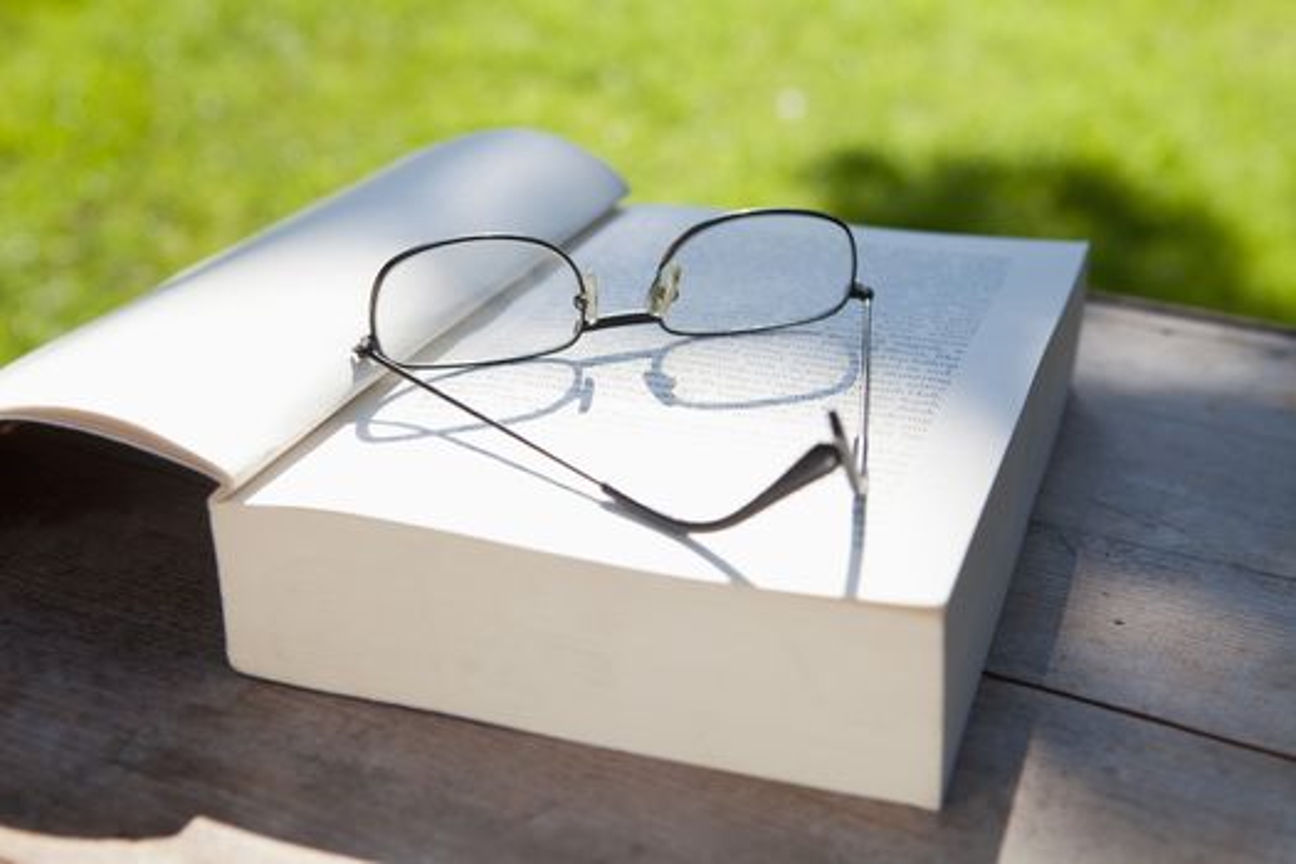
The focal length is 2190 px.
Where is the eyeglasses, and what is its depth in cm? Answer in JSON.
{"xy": [680, 297], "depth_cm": 63.8}
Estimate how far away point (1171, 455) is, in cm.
64.6
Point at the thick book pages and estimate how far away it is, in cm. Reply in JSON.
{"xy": [694, 443], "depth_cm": 54.2}
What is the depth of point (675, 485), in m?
0.52
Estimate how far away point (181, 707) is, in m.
0.54
